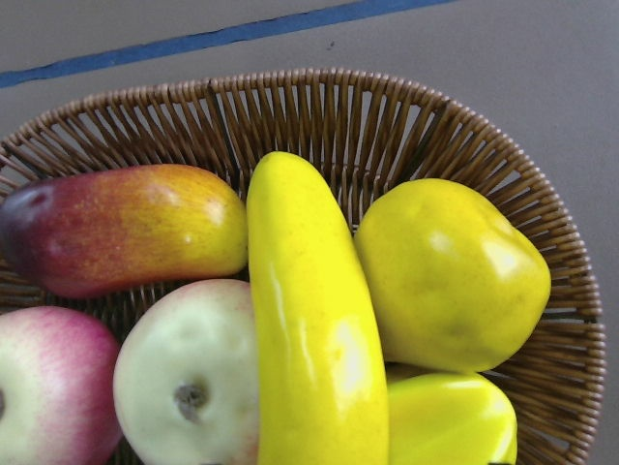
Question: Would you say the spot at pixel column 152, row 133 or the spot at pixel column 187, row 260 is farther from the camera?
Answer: My answer is the spot at pixel column 152, row 133.

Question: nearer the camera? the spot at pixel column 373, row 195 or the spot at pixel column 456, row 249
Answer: That would be the spot at pixel column 456, row 249.

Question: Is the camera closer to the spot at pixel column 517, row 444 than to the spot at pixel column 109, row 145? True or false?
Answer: True.

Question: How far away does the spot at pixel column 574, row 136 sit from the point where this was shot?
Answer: Depth: 22.4 cm.

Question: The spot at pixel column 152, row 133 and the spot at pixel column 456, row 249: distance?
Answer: 15.8 cm or so.

